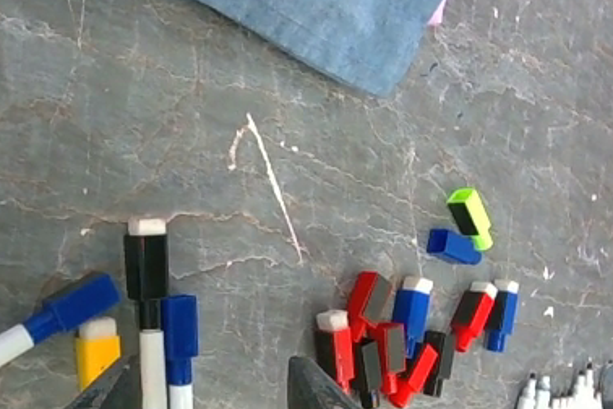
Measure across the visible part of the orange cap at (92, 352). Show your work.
Real size: about 1.6 cm
Endpoints: (74, 354), (120, 350)
Size in the image = sqrt((120 - 74)^2 + (354 - 350)^2) = 46 px
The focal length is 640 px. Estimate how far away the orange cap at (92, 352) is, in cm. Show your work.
Depth = focal length * real size / size in the image = 640 * 1.6 / 46 = 22.3 cm
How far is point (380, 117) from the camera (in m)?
0.304
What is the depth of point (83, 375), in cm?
22.0
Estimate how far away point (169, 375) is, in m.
0.239
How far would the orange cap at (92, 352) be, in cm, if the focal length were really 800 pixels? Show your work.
Depth = focal length * real size / size in the image = 800 * 1.6 / 46 = 27.8 cm
